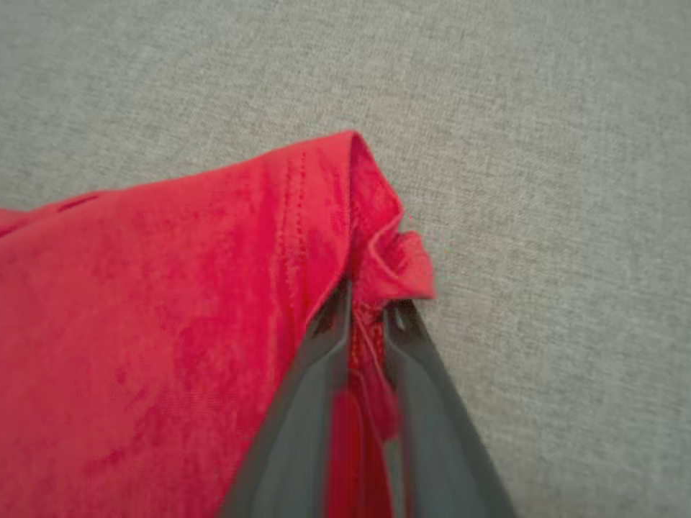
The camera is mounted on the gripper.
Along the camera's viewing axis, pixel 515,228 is 0.104 m out.
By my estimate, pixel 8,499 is 0.084 m from the camera.
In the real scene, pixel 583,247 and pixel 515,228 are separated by 0.021 m, point to point.
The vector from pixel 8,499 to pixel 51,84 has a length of 0.131 m.
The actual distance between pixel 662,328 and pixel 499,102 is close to 0.085 m.
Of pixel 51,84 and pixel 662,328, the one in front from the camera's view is pixel 662,328.
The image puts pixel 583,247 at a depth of 0.101 m.
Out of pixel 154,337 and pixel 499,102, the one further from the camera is pixel 499,102.
